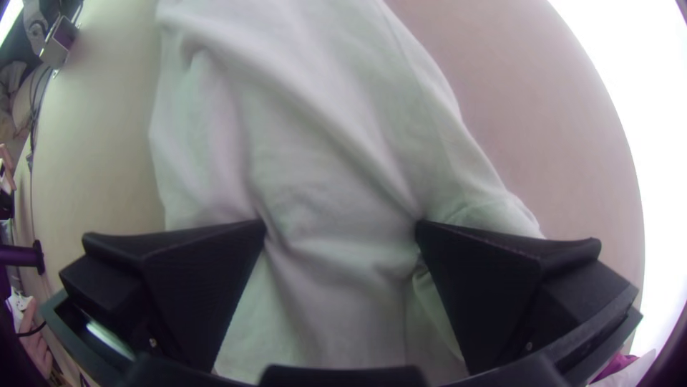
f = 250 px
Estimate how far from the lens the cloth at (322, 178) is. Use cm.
9.7 cm
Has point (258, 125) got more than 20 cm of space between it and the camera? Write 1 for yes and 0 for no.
0
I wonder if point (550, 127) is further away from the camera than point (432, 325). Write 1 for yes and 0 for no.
1
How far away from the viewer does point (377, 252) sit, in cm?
9.4 cm
